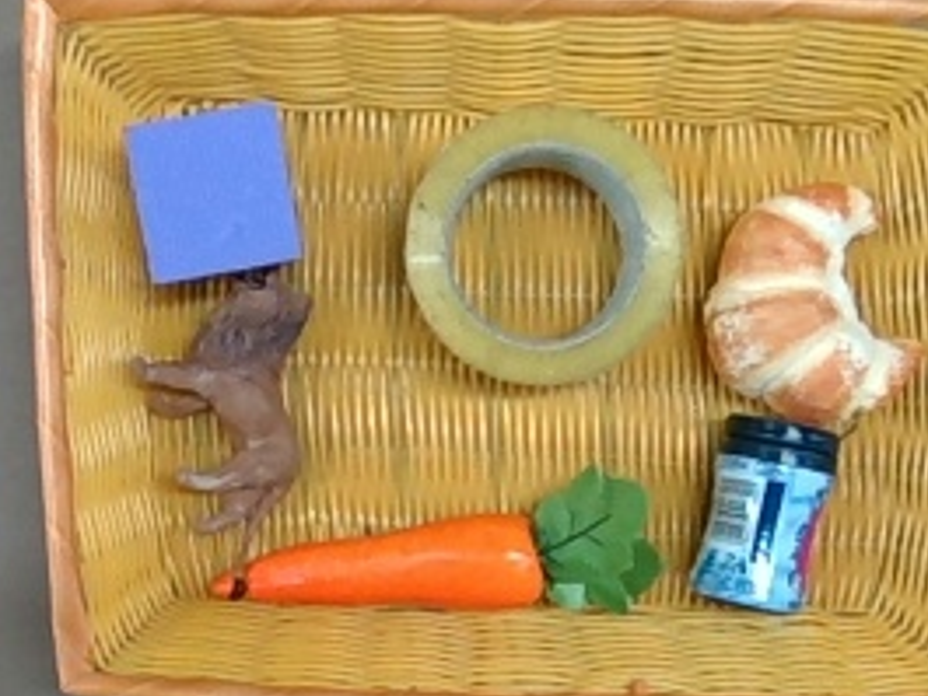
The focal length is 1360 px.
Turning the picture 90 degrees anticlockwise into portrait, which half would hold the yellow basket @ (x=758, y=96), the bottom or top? top
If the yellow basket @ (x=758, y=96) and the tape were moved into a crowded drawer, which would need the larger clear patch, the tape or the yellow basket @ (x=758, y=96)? the yellow basket
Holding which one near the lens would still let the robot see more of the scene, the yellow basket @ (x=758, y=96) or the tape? the tape
